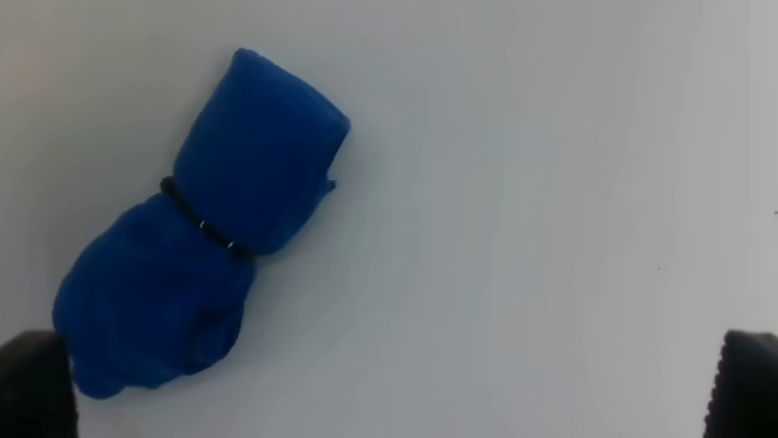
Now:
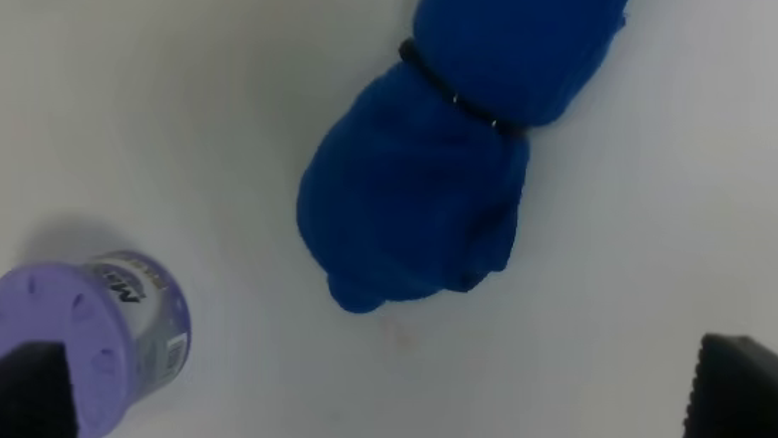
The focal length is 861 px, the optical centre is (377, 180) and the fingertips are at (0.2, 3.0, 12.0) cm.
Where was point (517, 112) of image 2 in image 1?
[246, 238]
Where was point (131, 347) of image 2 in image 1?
out of view
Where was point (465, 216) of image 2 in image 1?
[198, 312]
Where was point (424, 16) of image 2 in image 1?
[182, 159]
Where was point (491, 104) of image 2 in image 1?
[227, 228]
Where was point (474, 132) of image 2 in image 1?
[212, 251]
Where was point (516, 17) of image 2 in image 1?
[250, 166]
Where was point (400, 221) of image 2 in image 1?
[144, 313]
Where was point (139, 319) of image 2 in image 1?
out of view
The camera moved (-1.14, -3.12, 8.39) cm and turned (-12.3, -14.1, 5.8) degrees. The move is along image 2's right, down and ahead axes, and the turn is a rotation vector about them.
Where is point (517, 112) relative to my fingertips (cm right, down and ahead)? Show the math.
Match in image 1: (246, 238)
Lens distortion: small
With the camera's turn undone = (246, 238) rotated by (12.3, 14.1, -5.8) degrees = (456, 54)
Disparity in x = 456 - 517 = -61 px
Pixels from centre = 456 - 377 = 79 px
Depth = (focal length × move right - pixels from centre × move ahead) / disparity = (861 × (-1.14) - 79 × 8.39) / (-61) = (-981.54 - 662.81) / (-61) = -1644.35 / (-61) = 27.0 cm
Right of the camera = (x - centre x) × depth / focal length = (517 - 377) × 27.0 / 861 = 4.4 cm
Down from the camera = (y - centre y) × depth / focal length = (112 - 180) × 27.0 / 861 = -2.1 cm
From the fingertips = (right, down, depth) - fingertips = (4.4, -2.1, 27.0) - (0.2, 3.0, 12.0) = (4.2, -5.1, 15.0) cm
Would the fingertips close on that exact spot? no
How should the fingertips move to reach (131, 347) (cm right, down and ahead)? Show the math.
Match in image 1: out of view, so can't triangulate
Depth ≈ 33.2 cm
Right of the camera = (x - centre x) × depth / focal length = (131 - 377) × 33.2 / 861 = -9.5 cm
Down from the camera = (y - centre y) × depth / focal length = (347 - 180) × 33.2 / 861 = 6.4 cm
From the fingertips = (right, down, depth) - fingertips = (-9.5, 6.4, 33.2) - (0.2, 3.0, 12.0) = (-9.7, 3.4, 21.2) cm
Would the fingertips close on that exact spot? no
